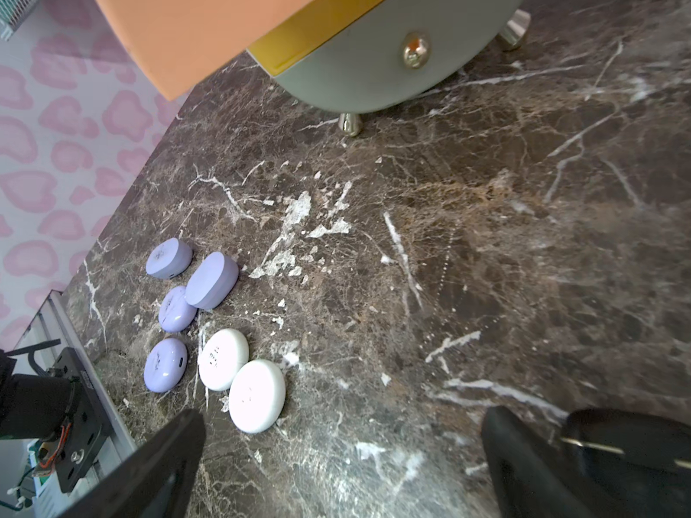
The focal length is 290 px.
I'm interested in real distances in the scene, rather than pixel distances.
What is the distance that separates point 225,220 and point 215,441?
0.754ft

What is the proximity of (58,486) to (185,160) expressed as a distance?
1.413ft

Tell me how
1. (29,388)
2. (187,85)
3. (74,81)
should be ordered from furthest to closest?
1. (74,81)
2. (29,388)
3. (187,85)

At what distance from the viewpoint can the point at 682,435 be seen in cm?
11.9

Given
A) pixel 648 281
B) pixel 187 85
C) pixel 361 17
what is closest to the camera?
pixel 187 85

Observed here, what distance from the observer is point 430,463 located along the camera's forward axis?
169mm

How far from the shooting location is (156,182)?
0.520 metres

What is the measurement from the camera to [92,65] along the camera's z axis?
527 mm

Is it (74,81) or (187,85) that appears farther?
(74,81)

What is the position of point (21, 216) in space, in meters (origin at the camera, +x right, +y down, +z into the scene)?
(-0.576, -0.070, 0.501)

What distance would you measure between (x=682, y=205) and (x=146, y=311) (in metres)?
0.497

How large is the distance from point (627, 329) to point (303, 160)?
30.2cm

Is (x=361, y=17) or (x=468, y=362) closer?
(x=468, y=362)

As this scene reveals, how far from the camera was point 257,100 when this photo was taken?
0.453 metres

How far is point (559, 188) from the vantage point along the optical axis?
0.194 m

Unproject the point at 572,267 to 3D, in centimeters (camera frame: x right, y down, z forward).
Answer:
(13.3, 0.5, 17.4)

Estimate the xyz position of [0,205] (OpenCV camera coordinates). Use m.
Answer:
(-0.588, -0.086, 0.481)

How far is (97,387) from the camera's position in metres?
0.356

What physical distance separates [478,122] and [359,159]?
109 mm

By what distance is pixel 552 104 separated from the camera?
22.0 centimetres

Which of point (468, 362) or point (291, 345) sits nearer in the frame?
point (468, 362)

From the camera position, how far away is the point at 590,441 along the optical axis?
12.9cm
